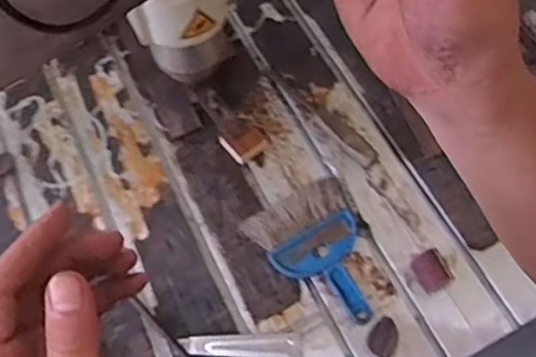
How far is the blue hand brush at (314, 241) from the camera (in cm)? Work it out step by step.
Edge pixels: (290, 193), (366, 323)
Real size across the view ≈ 19.5 cm
Size in the image = √((366 − 290)² + (323 − 193)²) = 151 px
Focal length ≈ 630 px
Depth = focal length × real size ÷ size in the image = 630 × 19.5 ÷ 151 = 81.4 cm
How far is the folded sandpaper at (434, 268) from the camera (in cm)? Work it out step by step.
Edge pixels: (421, 252), (441, 289)
Real size across the view ≈ 5.5 cm
Size in the image = √((441 − 421)² + (289 − 252)²) = 42 px
Depth = focal length × real size ÷ size in the image = 630 × 5.5 ÷ 42 = 82.5 cm
